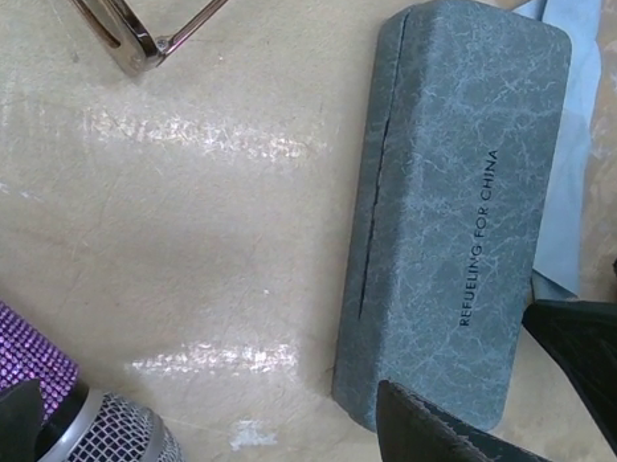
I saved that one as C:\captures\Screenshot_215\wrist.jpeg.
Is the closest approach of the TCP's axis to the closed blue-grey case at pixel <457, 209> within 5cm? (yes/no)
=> No.
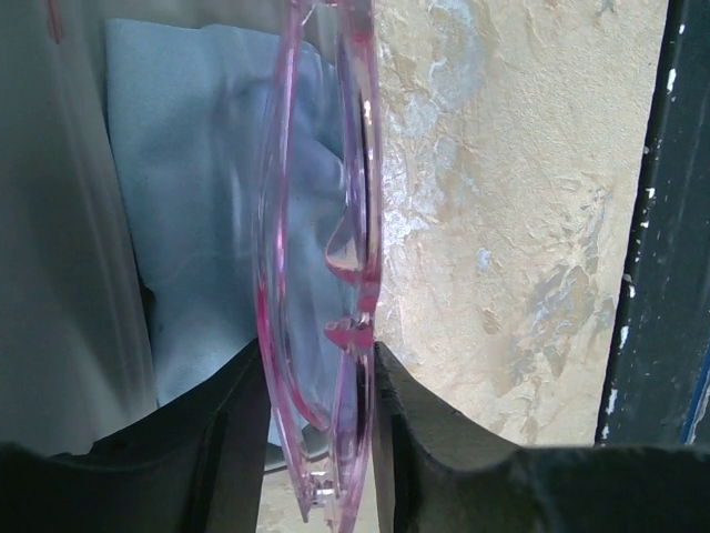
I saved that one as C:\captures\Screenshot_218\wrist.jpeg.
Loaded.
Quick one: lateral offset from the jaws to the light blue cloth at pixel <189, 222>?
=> Left 3.3cm.
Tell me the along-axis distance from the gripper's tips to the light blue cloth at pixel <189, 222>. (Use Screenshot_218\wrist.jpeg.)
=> 1.2cm.
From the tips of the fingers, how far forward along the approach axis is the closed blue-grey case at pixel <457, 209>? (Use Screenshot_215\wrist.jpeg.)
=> 8.2cm.
